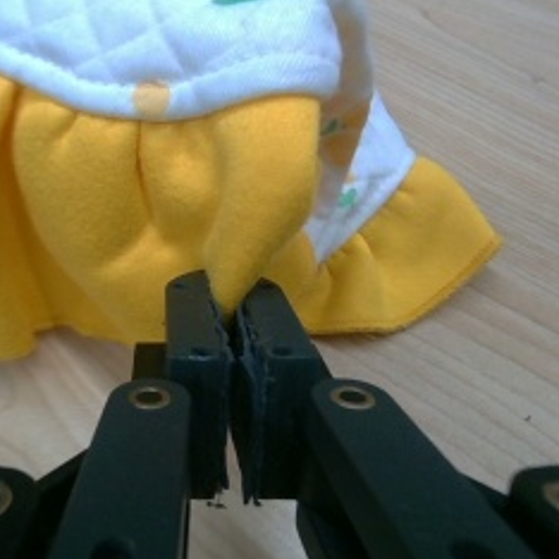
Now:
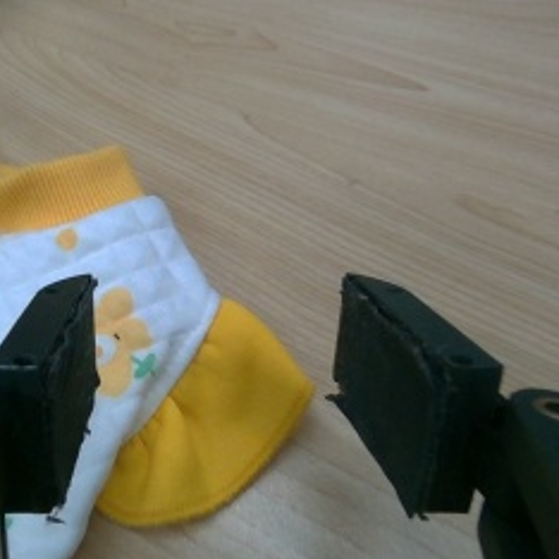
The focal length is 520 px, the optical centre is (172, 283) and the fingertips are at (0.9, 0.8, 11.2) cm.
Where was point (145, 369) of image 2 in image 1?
[346, 200]
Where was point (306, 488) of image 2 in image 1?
[488, 325]
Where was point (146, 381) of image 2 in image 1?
[346, 211]
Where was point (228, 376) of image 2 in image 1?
[417, 222]
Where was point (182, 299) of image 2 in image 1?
[382, 148]
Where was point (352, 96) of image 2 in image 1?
[539, 2]
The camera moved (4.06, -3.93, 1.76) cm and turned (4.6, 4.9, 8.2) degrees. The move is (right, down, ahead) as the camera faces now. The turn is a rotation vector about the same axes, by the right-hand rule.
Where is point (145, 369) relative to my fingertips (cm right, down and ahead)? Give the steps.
Same point in image 1: (346, 200)
Lens distortion: small
Corrected for the turn = (346, 200) rotated by (-4.6, -4.9, -8.2) degrees = (286, 224)
Shift in y = 224 - 369 = -145 px
Pixels from centre = 224 - 283 = -59 px
Depth = (focal length × move down - pixels from centre × move ahead) / shift = (520 × (-3.93) - (-59) × 1.76) / (-145) = (-2043.6 - (-103.84)) / (-145) = -1939.76 / (-145) = 13.4 cm
Right of the camera = (x - centre x) × depth / focal length = (145 - 172) × 13.4 / 520 = -0.7 cm
Down from the camera = (y - centre y) × depth / focal length = (369 - 283) × 13.4 / 520 = 2.2 cm
Offset = (right, down, depth) - fingertips = (-0.7, 2.2, 13.4) - (0.9, 0.8, 11.2) = (-1.6, 1.4, 2.2) cm
Is that point where the fingertips would close? no
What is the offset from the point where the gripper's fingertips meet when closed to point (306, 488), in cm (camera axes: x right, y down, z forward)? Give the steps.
Same point in image 1: (488, 325)
Lens distortion: small
Corrected for the turn = (488, 325) rotated by (-4.6, -4.9, -8.2) degrees = (437, 324)
Shift in y = 324 - 488 = -164 px
Pixels from centre = 324 - 283 = 41 px
Depth = (focal length × move down - pixels from centre × move ahead) / shift = (520 × (-3.93) - 41 × 1.76) / (-164) = (-2043.6 - 72.16) / (-164) = -2115.76 / (-164) = 12.9 cm
Right of the camera = (x - centre x) × depth / focal length = (306 - 172) × 12.9 / 520 = 3.3 cm
Down from the camera = (y - centre y) × depth / focal length = (488 - 283) × 12.9 / 520 = 5.1 cm
Offset = (right, down, depth) - fingertips = (3.3, 5.1, 12.9) - (0.9, 0.8, 11.2) = (2.4, 4.3, 1.7) cm
Is that point where the fingertips would close? no
